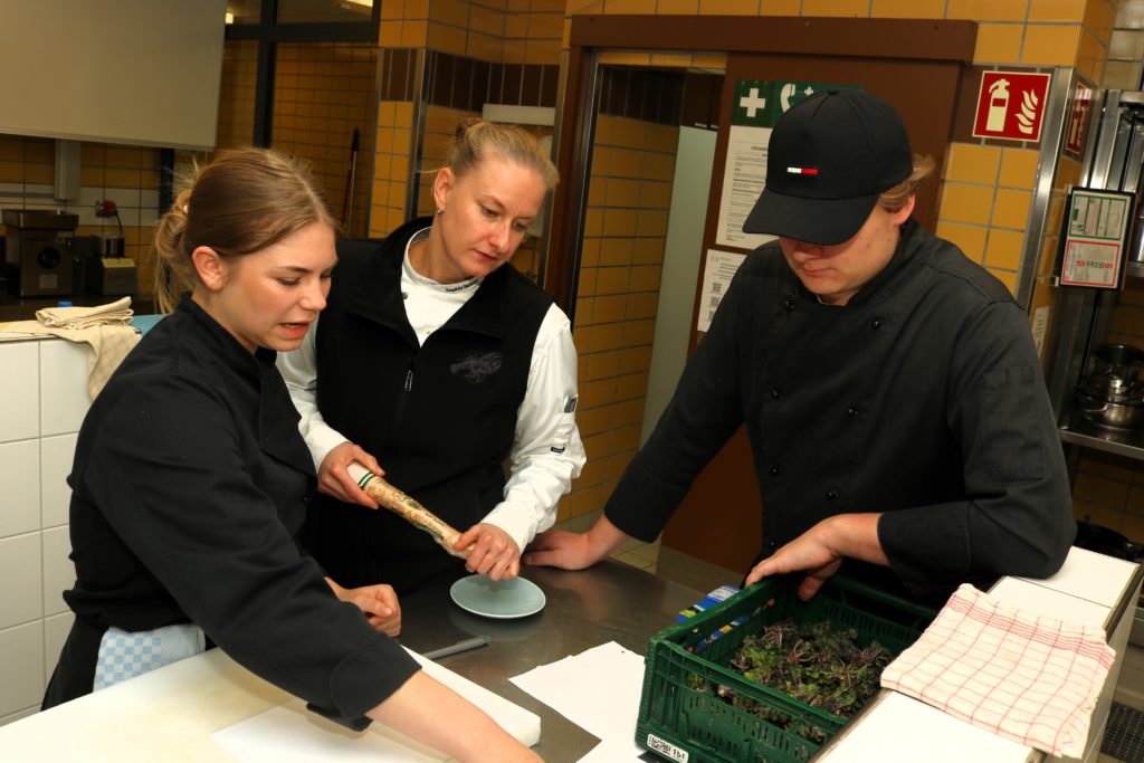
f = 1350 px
Do you know how wide the black baseball cap seen at (829, 168) is in m? Format: JSON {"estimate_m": 0.20}
What is the true length of the teal ceramic plate seen at (497, 597), not its size in pixels in m? Format: JSON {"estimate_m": 0.16}
Find the depth of the teal ceramic plate seen at (497, 597). In m, please. Format: JSON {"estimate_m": 2.34}
